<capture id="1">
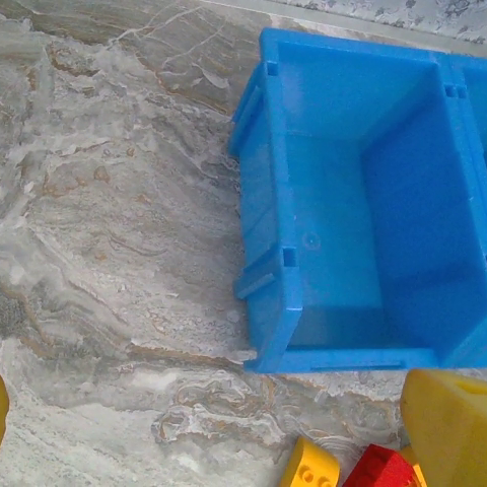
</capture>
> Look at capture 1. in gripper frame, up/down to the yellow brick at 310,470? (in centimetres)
20.3 centimeters down
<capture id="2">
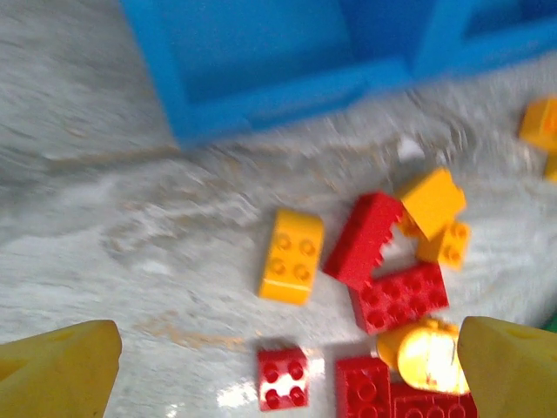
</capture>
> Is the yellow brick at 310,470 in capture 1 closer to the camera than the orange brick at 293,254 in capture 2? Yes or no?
no
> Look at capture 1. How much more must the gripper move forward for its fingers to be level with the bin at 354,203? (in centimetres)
29.4 centimeters
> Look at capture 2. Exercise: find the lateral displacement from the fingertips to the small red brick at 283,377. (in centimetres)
0.2 centimeters to the left
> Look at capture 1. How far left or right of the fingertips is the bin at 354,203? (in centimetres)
14.7 centimeters to the right
